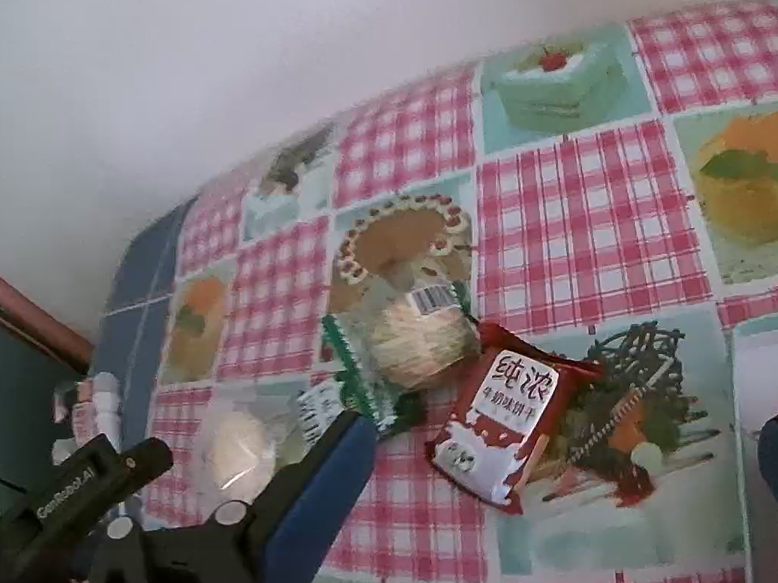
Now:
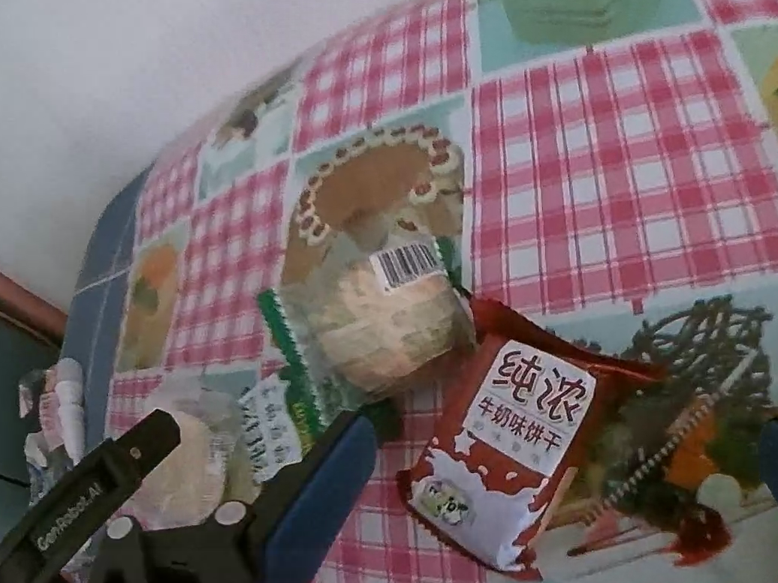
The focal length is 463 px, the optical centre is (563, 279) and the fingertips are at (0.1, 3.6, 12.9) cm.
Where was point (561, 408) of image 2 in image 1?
[536, 391]
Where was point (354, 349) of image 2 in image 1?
[396, 357]
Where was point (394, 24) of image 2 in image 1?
[414, 105]
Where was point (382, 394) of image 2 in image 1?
[415, 388]
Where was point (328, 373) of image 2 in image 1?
[375, 374]
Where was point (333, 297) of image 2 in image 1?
[380, 321]
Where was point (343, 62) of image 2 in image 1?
[372, 135]
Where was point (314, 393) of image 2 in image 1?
[366, 388]
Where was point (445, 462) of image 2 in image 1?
[459, 429]
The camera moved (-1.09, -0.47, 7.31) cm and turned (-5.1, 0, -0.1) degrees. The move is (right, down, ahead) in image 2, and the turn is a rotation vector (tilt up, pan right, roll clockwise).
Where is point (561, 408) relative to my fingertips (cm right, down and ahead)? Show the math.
In image 1: (536, 391)
Lens distortion: small
Corrected for the turn = (536, 391) rotated by (5.1, 0, 0.1) degrees = (536, 348)
Shift in y = 348 - 408 = -60 px
Pixels from centre = 348 - 279 = 69 px
Depth = (focal length * move down - pixels from centre * move ahead) / shift = (463 * (-0.47) - 69 * 7.31) / (-60) = (-217.61 - 504.39) / (-60) = -722 / (-60) = 12.0 cm
Right of the camera = (x - centre x) * depth / focal length = (561 - 563) * 12.0 / 463 = -0.1 cm
Down from the camera = (y - centre y) * depth / focal length = (408 - 279) * 12.0 / 463 = 3.3 cm
From the fingertips = (right, down, depth) - fingertips = (-0.1, 3.3, 12.0) - (0.1, 3.6, 12.9) = (-0.2, -0.3, -0.9) cm
Between the fingers? yes
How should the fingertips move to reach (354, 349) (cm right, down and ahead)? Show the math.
In image 1: (396, 357)
Lens distortion: too large to triangulate
Depth by eye ~ 14.1 cm
Right of the camera ~ -6.9 cm
Down from the camera ~ 2.3 cm
From the fingertips = (right, down, depth) - fingertips = (-6.9, 2.3, 14.1) - (0.1, 3.6, 12.9) = (-7.0, -1.3, 1.2) cm
Between the fingers? no
